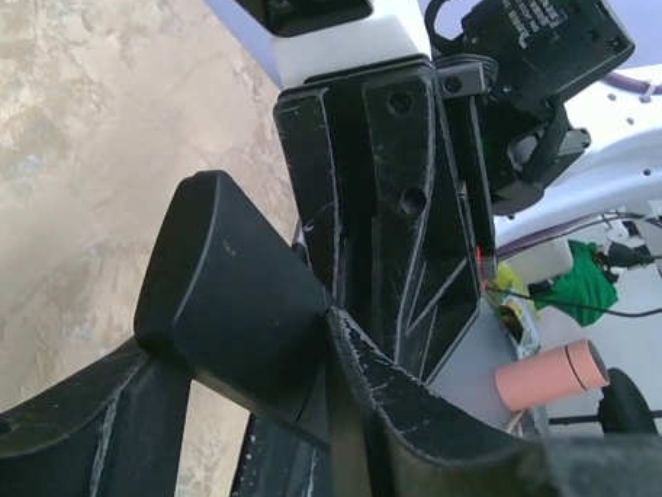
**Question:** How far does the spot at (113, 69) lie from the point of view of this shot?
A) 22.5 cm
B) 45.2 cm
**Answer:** B

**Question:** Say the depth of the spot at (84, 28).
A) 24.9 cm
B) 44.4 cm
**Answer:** B

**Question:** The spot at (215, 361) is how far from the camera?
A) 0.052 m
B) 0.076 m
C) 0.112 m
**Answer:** C

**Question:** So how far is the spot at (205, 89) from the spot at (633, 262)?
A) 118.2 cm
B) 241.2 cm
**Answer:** A

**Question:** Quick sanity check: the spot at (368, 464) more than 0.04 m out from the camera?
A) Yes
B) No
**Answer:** A

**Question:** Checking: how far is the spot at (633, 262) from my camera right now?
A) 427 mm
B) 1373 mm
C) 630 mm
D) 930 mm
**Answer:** B

